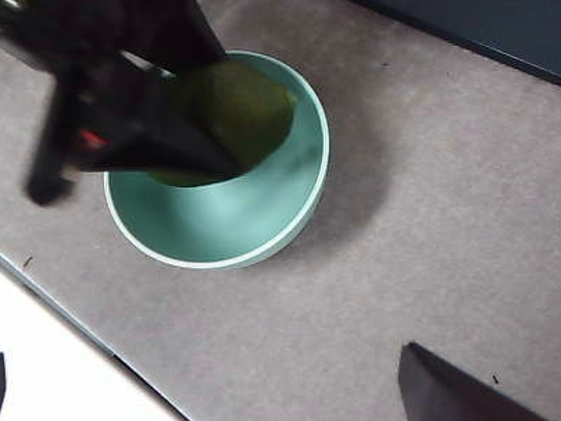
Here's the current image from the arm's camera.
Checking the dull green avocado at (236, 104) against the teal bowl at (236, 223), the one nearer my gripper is the dull green avocado.
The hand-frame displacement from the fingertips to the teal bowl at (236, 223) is 0.019 m right, 0.060 m down and 0.224 m forward.
